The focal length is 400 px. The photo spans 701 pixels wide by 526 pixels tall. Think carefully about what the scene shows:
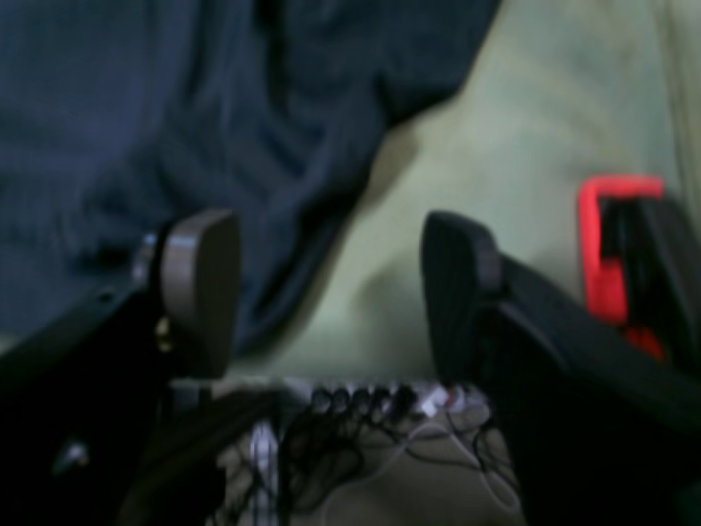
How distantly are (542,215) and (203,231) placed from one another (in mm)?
135

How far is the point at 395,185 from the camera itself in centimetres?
17.0

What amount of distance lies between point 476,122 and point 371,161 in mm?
48

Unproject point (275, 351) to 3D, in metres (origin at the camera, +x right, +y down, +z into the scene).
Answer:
(-0.030, 0.036, 0.160)

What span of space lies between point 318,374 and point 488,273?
0.100m

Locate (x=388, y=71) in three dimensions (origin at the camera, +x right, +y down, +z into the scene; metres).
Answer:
(0.016, -0.083, 0.174)

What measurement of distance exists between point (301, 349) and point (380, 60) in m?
0.128

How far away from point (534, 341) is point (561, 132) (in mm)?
134

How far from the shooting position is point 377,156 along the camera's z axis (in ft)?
0.561

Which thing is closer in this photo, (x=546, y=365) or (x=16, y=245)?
(x=546, y=365)

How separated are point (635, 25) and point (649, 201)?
93 mm

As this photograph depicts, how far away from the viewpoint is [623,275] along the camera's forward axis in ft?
0.470

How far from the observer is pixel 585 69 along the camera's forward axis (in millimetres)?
175

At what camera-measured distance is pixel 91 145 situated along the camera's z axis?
0.174 meters

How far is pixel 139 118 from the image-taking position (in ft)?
0.571

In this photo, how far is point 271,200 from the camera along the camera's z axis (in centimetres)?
16.5

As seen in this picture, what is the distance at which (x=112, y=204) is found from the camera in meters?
0.167

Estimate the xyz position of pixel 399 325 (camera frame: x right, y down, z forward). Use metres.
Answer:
(0.019, 0.025, 0.161)

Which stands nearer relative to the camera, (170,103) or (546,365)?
(546,365)

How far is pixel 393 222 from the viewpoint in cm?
16.7

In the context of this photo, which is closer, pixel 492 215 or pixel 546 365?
pixel 546 365
